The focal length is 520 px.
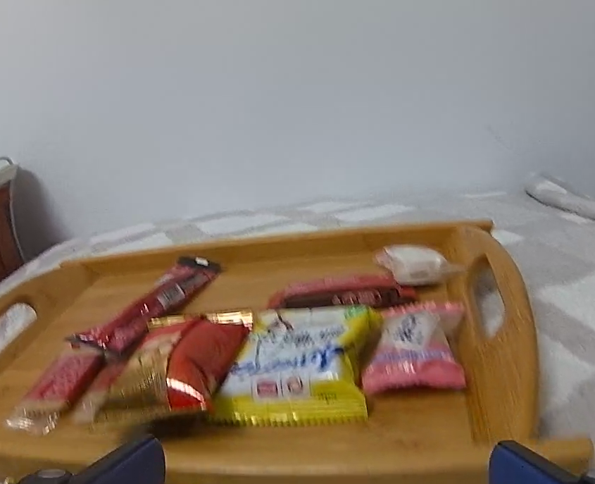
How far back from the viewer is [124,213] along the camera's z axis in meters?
0.771

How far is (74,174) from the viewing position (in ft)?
2.506

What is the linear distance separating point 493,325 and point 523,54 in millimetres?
470

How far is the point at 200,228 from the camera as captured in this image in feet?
2.007

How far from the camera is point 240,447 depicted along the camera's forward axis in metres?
0.219

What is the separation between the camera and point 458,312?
0.876ft

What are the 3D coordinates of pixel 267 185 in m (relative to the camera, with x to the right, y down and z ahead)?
(-0.042, -0.078, 0.720)

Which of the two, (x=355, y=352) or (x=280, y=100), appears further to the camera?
(x=280, y=100)

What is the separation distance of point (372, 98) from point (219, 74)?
204 mm

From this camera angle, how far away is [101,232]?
0.789 metres

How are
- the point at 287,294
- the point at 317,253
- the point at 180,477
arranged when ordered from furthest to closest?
the point at 317,253 → the point at 287,294 → the point at 180,477

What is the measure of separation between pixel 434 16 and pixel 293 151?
0.256 metres

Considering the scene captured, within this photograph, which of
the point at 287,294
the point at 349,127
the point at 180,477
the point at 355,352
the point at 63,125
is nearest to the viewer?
the point at 180,477

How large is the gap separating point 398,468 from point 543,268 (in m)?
0.247

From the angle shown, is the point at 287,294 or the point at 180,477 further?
the point at 287,294

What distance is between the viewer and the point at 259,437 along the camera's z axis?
223 mm

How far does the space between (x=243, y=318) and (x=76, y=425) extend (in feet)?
0.358

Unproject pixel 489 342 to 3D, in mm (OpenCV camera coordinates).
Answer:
(92, 46, 237)

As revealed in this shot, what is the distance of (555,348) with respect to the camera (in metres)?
0.260

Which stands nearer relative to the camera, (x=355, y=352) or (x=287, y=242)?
(x=355, y=352)

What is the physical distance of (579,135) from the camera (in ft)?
2.026

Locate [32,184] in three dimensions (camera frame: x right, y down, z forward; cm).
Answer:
(-43.1, -10.5, 78.2)

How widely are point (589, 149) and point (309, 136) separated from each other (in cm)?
37.5
